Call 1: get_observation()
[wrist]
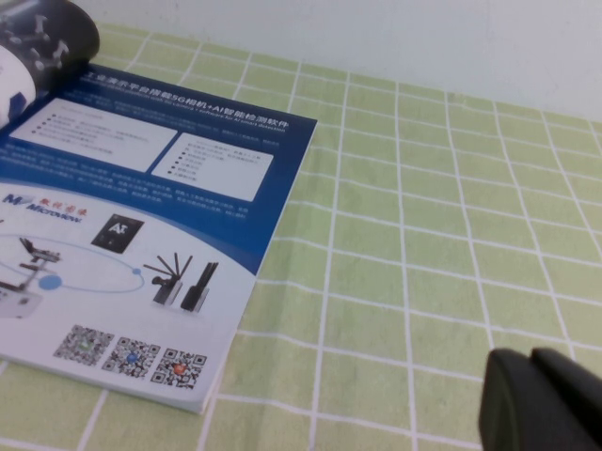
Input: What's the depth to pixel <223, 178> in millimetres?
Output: 396
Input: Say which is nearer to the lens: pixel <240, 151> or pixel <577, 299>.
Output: pixel <577, 299>
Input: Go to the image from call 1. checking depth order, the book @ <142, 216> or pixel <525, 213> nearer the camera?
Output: book @ <142, 216>
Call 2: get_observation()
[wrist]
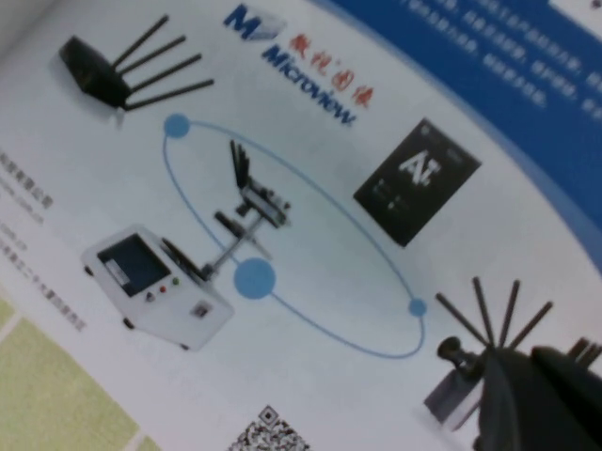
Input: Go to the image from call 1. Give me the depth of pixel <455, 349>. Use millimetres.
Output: 313
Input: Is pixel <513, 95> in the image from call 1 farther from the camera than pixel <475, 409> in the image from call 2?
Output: yes
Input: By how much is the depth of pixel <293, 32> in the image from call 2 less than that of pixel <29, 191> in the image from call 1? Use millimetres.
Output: 186
